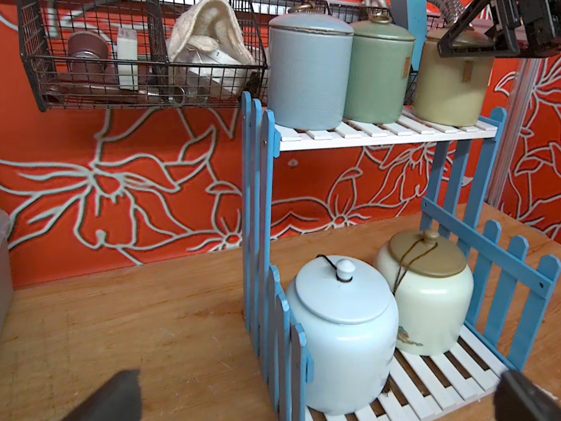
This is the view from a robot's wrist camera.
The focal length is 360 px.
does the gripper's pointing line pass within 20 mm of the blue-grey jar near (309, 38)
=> No
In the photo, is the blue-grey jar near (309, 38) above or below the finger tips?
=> Above
